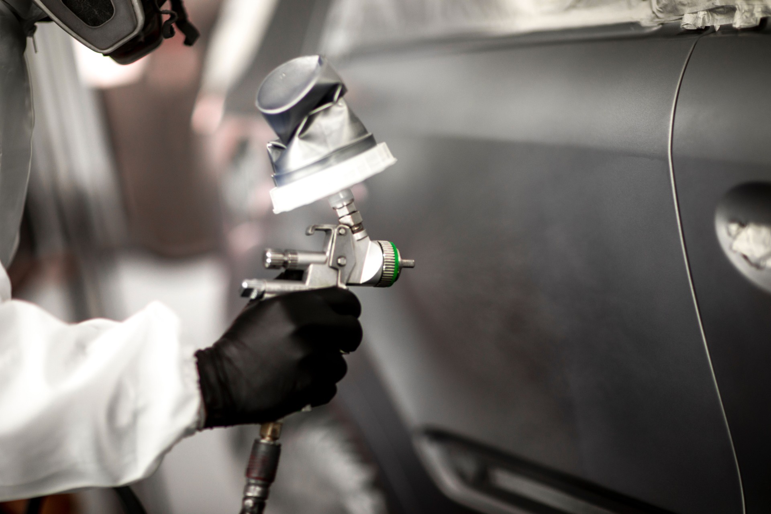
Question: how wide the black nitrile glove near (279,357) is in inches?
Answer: 3.4in

